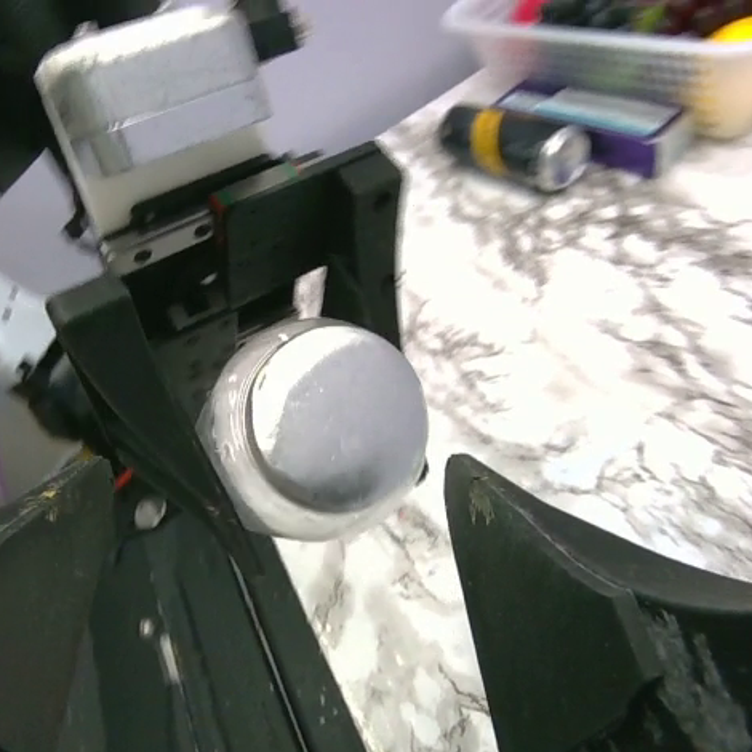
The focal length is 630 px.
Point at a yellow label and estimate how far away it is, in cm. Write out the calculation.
Position in the image: (484, 136)
Endpoints: (484, 109), (490, 173)
Span in pixels = √((490 - 484)² + (173 - 109)²) = 64 px
True span ≈ 6.1 cm
Distance from the camera = focal length · true span / span in pixels = 630 · 6.1 / 64 = 60.0 cm
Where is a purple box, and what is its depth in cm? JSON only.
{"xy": [640, 136], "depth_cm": 52.0}
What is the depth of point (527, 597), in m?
0.095
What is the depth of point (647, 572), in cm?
7.8
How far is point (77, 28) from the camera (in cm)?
19.0
